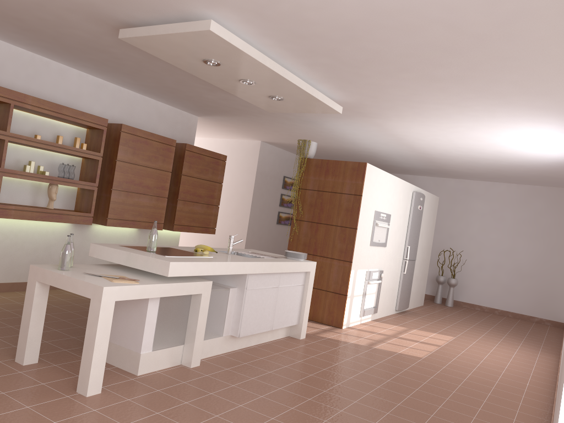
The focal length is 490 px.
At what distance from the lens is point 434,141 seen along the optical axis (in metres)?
6.48

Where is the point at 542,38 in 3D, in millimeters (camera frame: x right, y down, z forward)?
(1563, -1040, 2933)

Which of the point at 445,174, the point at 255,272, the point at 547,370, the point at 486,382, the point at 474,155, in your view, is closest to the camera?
the point at 255,272

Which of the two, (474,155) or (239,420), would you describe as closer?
(239,420)

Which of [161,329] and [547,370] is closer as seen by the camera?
[161,329]

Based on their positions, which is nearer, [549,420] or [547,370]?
[549,420]

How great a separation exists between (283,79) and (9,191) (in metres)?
3.03

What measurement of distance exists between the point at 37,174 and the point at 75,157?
722mm

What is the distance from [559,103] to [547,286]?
19.1 ft

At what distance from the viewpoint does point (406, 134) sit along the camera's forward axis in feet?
20.6

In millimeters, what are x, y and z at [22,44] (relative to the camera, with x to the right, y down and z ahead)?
(-2553, -1638, 4802)

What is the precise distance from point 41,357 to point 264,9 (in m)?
2.78

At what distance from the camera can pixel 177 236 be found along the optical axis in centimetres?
720

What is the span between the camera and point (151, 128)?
6511 millimetres

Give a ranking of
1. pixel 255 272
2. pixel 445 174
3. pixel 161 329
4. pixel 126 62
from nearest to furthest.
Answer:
pixel 161 329 → pixel 255 272 → pixel 126 62 → pixel 445 174

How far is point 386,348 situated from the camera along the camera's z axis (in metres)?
5.13

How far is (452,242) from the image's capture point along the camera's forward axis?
977cm

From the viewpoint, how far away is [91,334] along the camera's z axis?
9.38 ft

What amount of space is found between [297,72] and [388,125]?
1951mm

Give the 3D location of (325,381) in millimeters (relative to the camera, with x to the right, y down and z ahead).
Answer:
(338, 1311, 3768)

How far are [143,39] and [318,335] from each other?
11.1 ft

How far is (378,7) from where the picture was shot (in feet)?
9.38

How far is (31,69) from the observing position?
199 inches
